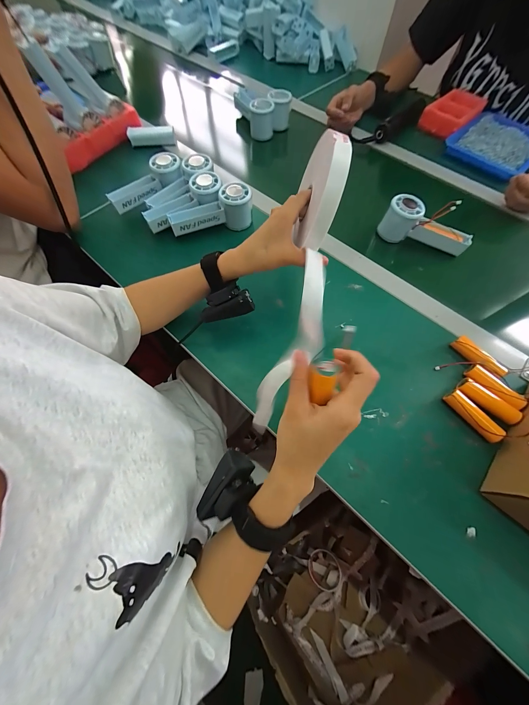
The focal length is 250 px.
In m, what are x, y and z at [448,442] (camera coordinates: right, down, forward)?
(0.238, 0.117, 0.320)

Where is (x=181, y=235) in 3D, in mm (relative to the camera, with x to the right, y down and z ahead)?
(-151, -213, 451)

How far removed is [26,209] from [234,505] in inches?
20.88

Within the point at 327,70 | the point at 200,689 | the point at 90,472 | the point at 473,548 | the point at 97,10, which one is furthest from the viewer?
the point at 97,10

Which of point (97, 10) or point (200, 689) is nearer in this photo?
point (200, 689)

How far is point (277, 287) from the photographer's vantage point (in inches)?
16.39

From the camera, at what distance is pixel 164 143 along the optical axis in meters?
0.573

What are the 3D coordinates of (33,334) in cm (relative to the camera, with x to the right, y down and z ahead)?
(-20.2, -1.6, 21.7)

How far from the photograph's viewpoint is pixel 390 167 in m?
0.607

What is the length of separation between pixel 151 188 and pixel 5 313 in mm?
387

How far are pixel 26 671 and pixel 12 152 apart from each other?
21.62 inches

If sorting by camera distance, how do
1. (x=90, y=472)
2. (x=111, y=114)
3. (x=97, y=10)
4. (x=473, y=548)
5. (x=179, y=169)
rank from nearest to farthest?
1. (x=90, y=472)
2. (x=473, y=548)
3. (x=179, y=169)
4. (x=111, y=114)
5. (x=97, y=10)

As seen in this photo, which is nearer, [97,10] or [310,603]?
[310,603]

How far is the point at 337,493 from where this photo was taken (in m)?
0.297

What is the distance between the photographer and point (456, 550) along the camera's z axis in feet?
0.896

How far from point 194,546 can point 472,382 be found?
392 mm

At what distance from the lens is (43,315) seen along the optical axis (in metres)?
0.231

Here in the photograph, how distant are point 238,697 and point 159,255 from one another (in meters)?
1.226

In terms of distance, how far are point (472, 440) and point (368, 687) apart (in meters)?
0.695

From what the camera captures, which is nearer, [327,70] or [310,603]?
[310,603]

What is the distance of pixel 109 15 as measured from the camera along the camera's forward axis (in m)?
0.861

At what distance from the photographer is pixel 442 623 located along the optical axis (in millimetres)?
575

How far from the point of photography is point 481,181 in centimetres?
54.7
